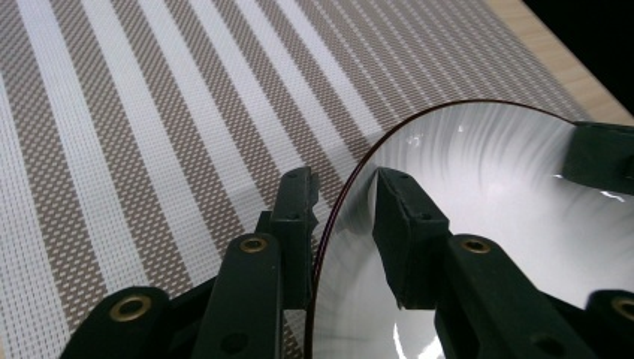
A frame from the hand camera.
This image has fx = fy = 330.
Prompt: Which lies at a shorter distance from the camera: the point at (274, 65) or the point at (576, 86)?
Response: The point at (274, 65).

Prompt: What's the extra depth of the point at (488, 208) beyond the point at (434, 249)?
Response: ~6.6 cm.

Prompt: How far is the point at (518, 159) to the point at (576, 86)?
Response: ~13.9 cm.

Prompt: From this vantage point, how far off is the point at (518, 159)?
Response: ~13.6 cm.

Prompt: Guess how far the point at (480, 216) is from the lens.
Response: ~13.4 cm.

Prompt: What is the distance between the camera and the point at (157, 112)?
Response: ~13.0 cm.

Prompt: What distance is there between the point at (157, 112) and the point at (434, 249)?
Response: ~11.5 cm.

